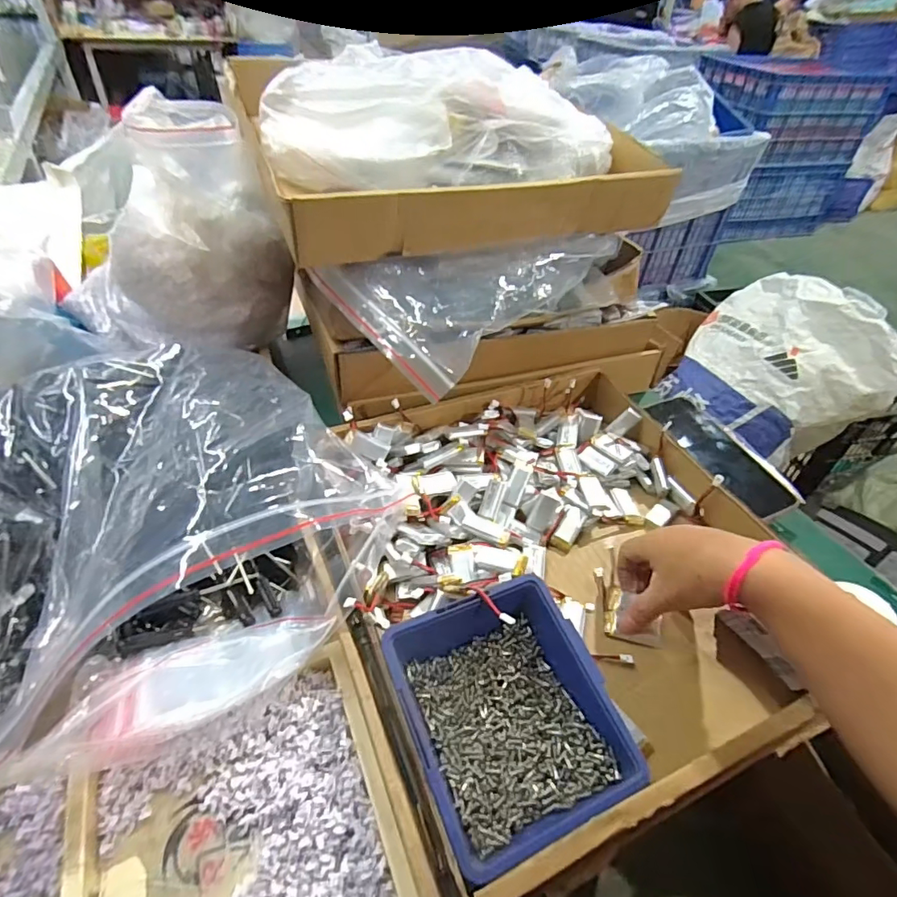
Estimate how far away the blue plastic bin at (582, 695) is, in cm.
32.7
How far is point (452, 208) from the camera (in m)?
0.434
